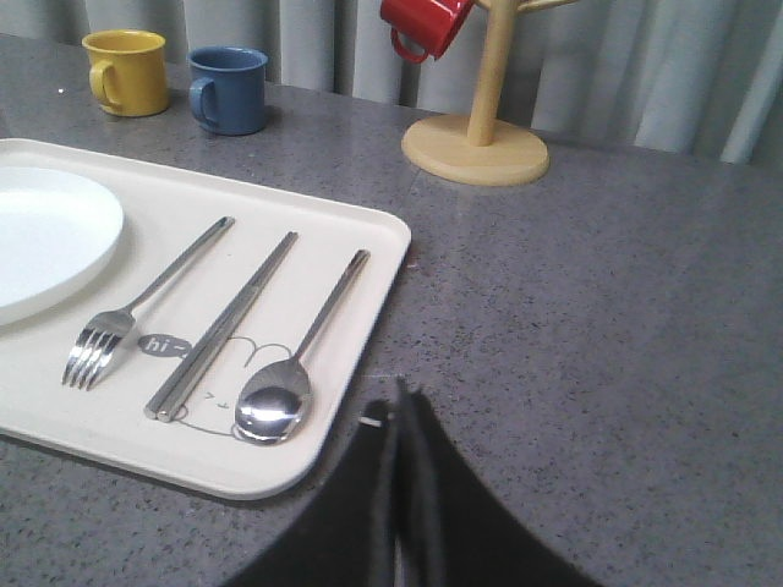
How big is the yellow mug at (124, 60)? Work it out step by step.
Actual size ≈ 9.2 cm
Edge pixels: (122, 30), (128, 115)
Size in pixels = √((128 - 122)² + (115 - 30)²) = 85 px
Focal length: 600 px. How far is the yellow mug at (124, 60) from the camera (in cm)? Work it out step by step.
Depth = focal length × actual size / size in pixels = 600 × 9.2 / 85 = 64.9 cm
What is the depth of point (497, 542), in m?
0.069
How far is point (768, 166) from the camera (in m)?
0.656
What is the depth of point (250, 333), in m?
0.369
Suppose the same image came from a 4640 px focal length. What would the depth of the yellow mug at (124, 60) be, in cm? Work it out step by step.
Depth = focal length × actual size / size in pixels = 4640 × 9.2 / 85 = 502.2 cm
